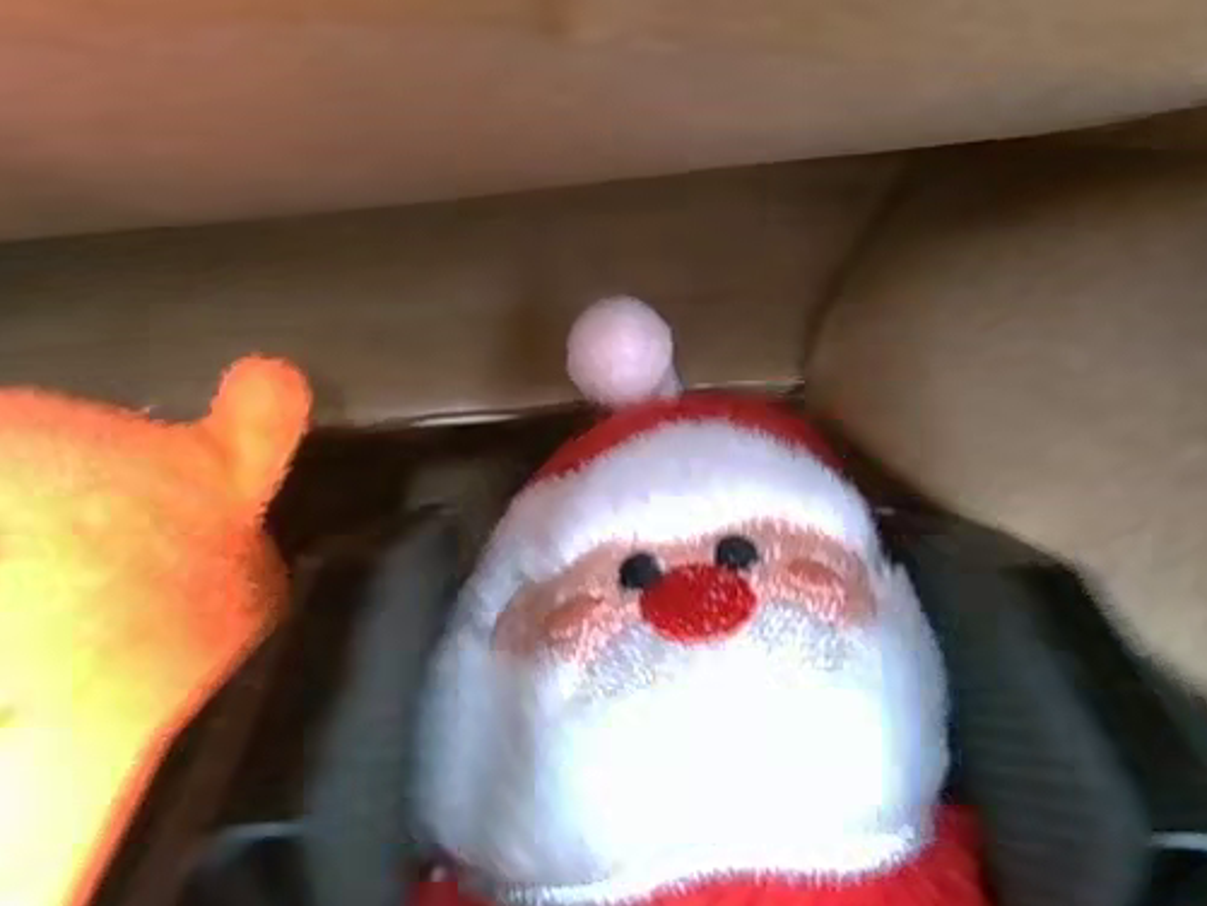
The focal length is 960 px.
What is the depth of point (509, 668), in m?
0.087
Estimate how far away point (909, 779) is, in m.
0.080
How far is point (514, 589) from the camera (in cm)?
9.5
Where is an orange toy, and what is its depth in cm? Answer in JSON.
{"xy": [73, 545], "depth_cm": 11.1}
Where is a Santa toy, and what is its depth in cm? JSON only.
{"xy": [704, 871], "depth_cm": 7.8}
